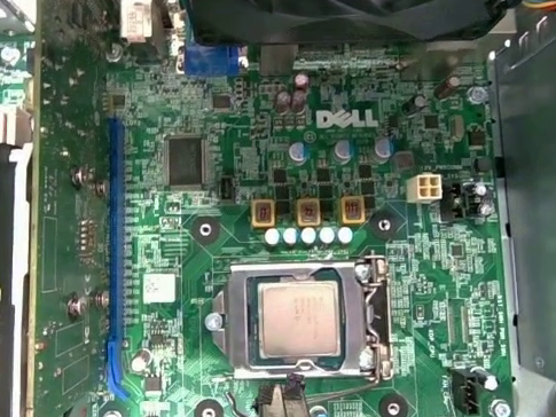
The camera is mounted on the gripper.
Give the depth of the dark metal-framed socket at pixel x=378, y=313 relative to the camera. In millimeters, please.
It's 190 millimeters away.
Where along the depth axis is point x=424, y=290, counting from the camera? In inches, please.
That's 7.6 inches.
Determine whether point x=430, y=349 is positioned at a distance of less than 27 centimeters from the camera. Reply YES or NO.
YES
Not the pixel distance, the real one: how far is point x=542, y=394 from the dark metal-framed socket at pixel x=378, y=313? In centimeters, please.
I'd say 8.2 centimeters.
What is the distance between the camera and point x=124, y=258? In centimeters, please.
Approximately 18.4 centimeters.
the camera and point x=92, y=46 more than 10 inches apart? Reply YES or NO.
NO
